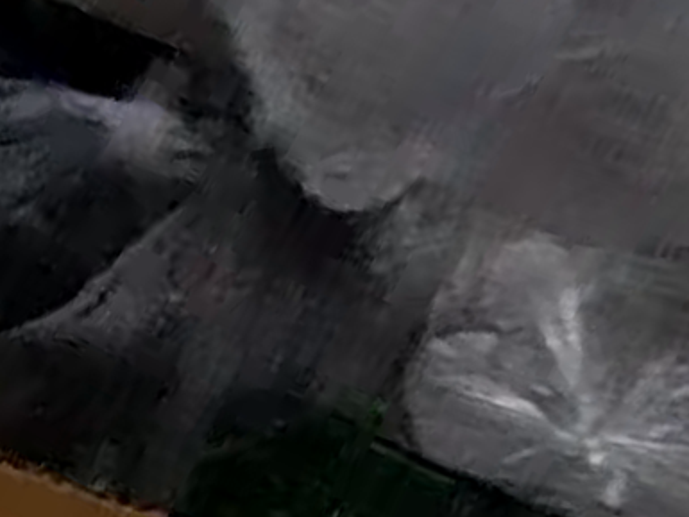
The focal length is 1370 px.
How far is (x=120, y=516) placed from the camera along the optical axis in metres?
0.355

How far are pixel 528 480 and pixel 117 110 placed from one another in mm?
282

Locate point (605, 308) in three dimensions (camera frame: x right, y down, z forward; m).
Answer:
(0.123, 0.024, 0.655)

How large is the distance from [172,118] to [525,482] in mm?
256

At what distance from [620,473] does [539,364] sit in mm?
72

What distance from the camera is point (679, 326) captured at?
65.3 cm

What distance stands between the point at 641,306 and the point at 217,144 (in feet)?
0.725

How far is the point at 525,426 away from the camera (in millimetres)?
674

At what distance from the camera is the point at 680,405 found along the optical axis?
66.2cm

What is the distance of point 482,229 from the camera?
684 millimetres

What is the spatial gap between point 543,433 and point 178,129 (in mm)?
237

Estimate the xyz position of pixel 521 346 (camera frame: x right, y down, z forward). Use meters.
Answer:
(0.084, 0.042, 0.657)

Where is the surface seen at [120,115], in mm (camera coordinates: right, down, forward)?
(-115, -74, 701)

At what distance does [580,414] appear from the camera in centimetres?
66.4

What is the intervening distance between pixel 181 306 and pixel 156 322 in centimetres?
2.3

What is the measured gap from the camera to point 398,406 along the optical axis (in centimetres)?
70.5

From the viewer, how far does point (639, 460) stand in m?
0.673

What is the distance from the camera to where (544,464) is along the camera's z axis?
0.682 meters
